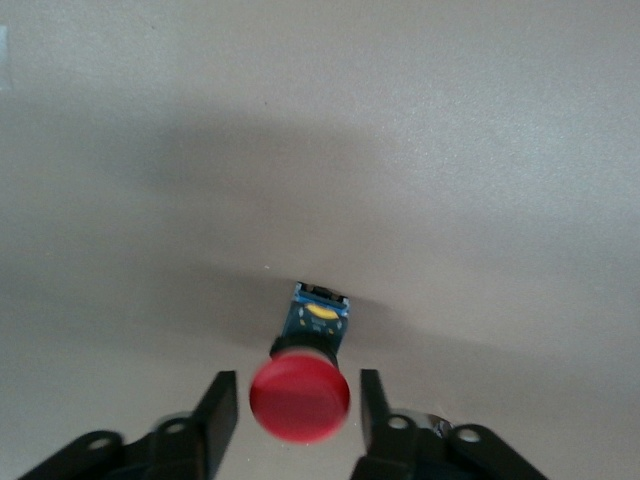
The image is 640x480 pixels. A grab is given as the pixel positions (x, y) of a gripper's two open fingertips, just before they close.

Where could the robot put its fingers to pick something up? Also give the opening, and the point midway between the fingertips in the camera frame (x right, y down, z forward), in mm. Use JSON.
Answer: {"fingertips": [[238, 347], [374, 368]], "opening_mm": 61, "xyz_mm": [-7, 50, 171]}

